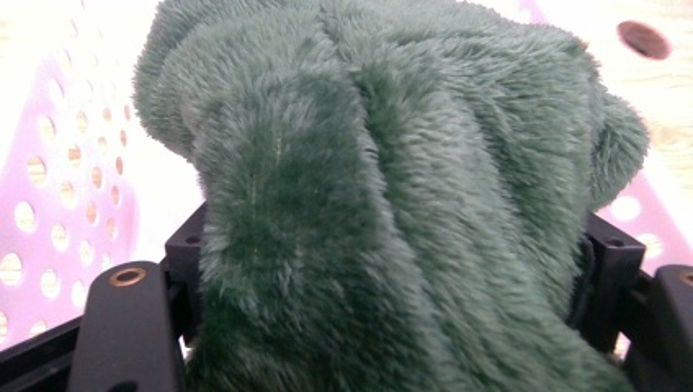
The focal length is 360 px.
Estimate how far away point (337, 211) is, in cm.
6.2
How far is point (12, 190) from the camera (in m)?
0.097
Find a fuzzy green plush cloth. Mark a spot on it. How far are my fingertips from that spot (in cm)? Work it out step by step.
Where the fingertips would meet: pixel (378, 202), depth ≈ 11.2 cm
Fuzzy green plush cloth: pixel (407, 138), depth ≈ 6.3 cm
Ahead = object depth − fingertip depth = 6.3 − 11.2 = -4.9 cm
Right of the fingertips ≈ 0.1 cm
Down from the fingertips ≈ -1.2 cm
Distance = √(ahead² + right² + down²) = √((-4.9)² + 0.1² + (-1.2)²) = 5.0 cm
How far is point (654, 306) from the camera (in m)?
0.072
